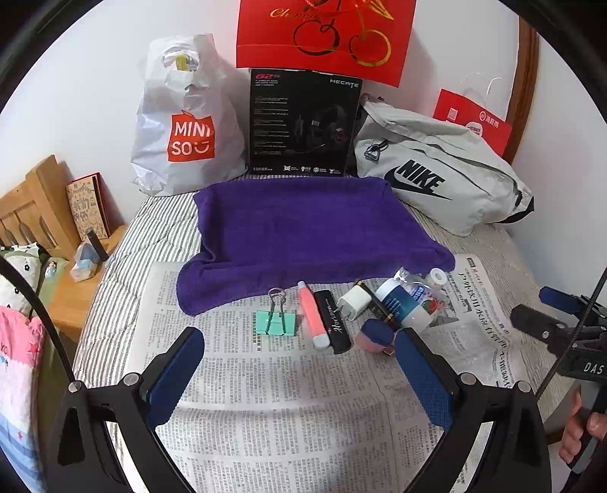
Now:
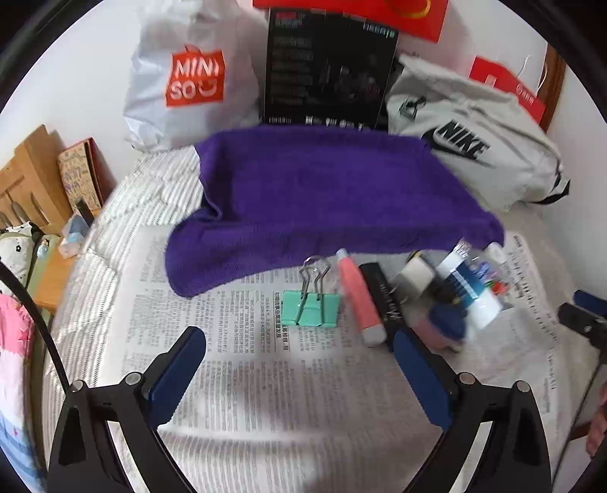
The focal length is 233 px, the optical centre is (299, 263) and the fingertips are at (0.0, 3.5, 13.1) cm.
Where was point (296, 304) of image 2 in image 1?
[265, 320]
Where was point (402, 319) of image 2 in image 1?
[343, 330]
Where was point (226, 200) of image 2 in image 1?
[219, 245]
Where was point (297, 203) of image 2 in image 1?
[272, 245]
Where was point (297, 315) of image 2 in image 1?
[267, 327]
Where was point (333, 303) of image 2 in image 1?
[291, 319]
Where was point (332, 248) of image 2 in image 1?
[293, 281]
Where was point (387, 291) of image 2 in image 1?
[332, 311]
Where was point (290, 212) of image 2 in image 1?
[266, 252]
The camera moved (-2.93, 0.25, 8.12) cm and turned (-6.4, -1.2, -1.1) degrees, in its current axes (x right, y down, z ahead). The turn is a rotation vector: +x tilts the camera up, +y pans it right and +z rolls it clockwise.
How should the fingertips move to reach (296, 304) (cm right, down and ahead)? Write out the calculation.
In image 1: (265, 320)
Lens distortion: small
Corrected for the turn = (265, 320) rotated by (6.4, 1.2, 1.1) degrees = (270, 292)
Disparity in x = 270 − 296 = -26 px
Pixels from centre = 270 − 299 = -29 px
Depth = (focal length × move right − pixels from centre × move ahead) ÷ disparity = (233 × (-2.93) − (-29) × 8.12) ÷ (-26) = (-682.69 − (-235.48)) ÷ (-26) = -447.21 ÷ (-26) = 17.2 cm
Right of the camera = (x − centre x) × depth ÷ focal length = (296 − 299) × 17.2 ÷ 233 = -0.2 cm
Down from the camera = (y − centre y) × depth ÷ focal length = (304 − 263) × 17.2 ÷ 233 = 3.0 cm
Offset = (right, down, depth) − fingertips = (-0.2, 3.0, 17.2) − (0.0, 3.5, 13.1) = (-0.2, -0.5, 4.1) cm
Is that point where the fingertips would close? no
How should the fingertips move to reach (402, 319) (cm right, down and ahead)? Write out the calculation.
In image 1: (343, 330)
Lens distortion: too large to triangulate
Depth by eye ≈ 16.7 cm
Right of the camera ≈ 8.1 cm
Down from the camera ≈ 4.4 cm
Offset = (right, down, depth) − fingertips = (8.1, 4.4, 16.7) − (0.0, 3.5, 13.1) = (8.1, 0.9, 3.6) cm
Is that point where the fingertips would close? no
